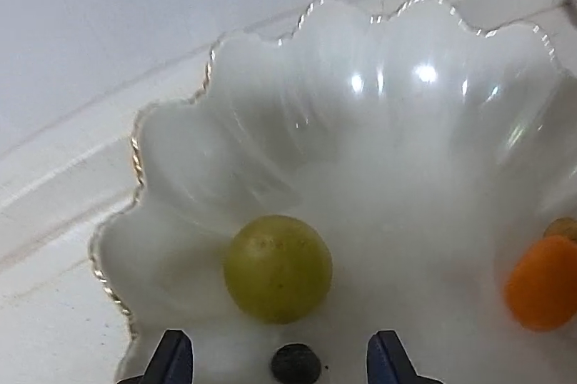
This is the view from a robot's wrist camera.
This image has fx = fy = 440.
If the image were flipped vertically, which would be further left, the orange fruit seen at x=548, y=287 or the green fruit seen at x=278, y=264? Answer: the green fruit
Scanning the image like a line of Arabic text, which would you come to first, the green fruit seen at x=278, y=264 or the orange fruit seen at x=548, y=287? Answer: the orange fruit
